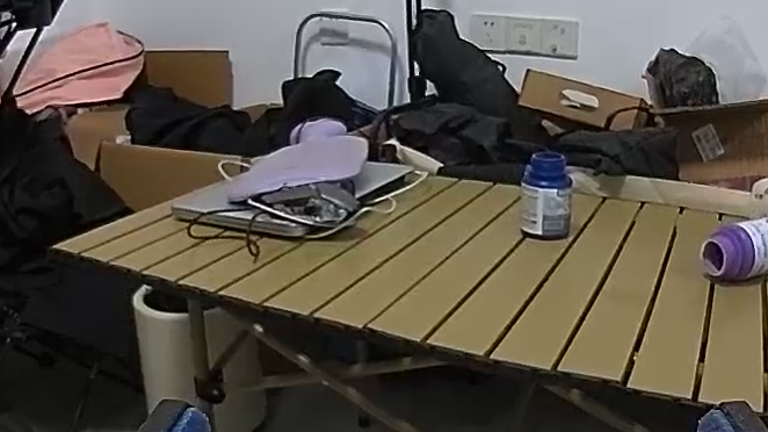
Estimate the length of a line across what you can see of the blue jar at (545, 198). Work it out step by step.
Real size ≈ 10.6 cm
Opposite edges: (545, 151), (545, 238)
Size in the image = 238 − 151 = 87 px
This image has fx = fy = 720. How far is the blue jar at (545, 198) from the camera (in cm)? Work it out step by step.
Depth = focal length × real size / size in the image = 720 × 10.6 / 87 = 87.7 cm
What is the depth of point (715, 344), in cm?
61.8
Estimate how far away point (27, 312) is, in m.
1.038
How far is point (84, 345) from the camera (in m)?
1.062
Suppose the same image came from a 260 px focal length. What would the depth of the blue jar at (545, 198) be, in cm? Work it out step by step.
Depth = focal length × real size / size in the image = 260 × 10.6 / 87 = 31.7 cm
